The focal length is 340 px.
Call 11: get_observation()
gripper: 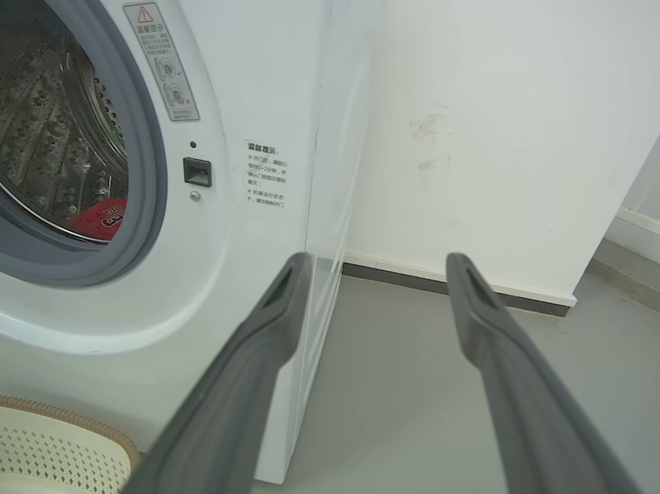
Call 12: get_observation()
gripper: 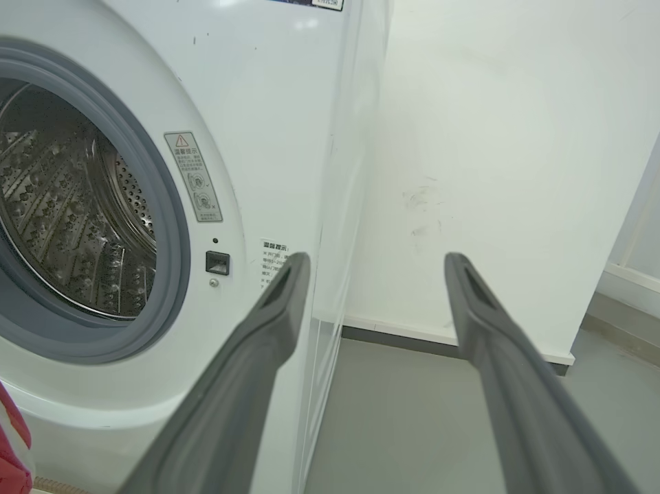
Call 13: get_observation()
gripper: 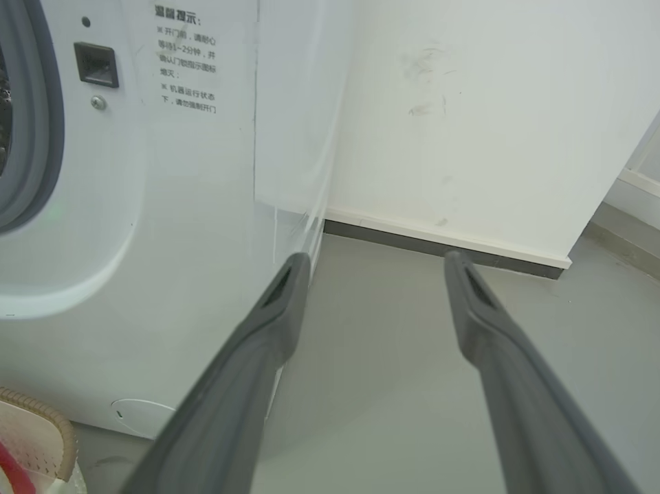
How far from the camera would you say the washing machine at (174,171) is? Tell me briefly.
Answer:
The washing machine at (174,171) sits 0.219 m from the camera.
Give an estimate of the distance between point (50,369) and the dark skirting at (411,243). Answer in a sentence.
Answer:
The distance from point (50,369) to the dark skirting at (411,243) is 0.758 m.
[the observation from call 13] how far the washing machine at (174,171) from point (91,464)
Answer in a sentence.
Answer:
The actual distance between the washing machine at (174,171) and point (91,464) is close to 0.458 m.
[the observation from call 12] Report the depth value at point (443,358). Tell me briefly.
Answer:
Along the camera's viewing axis, point (443,358) is 0.985 m out.
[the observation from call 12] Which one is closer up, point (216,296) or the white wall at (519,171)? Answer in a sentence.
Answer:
Point (216,296) and the white wall at (519,171) differ in depth, and the closer of them is point (216,296).
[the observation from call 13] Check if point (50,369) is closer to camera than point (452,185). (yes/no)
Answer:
yes
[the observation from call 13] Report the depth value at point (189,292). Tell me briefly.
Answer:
In camera coordinates, point (189,292) has a depth of 0.282 m.
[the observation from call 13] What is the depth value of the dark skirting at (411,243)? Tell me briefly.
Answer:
The dark skirting at (411,243) sits 0.919 m from the camera.
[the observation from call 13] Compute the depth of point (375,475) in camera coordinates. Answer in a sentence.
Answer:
Seen from the camera, point (375,475) lies at a depth of 0.474 m.
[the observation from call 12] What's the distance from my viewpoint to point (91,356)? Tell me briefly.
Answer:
The distance between the lens and point (91,356) is 0.419 m.
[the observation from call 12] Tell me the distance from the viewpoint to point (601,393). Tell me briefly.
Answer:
In camera coordinates, point (601,393) has a depth of 0.882 m.
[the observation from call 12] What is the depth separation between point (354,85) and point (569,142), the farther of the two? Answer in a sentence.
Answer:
How much farther point (569,142) is than point (354,85) from the camera: 0.442 m.
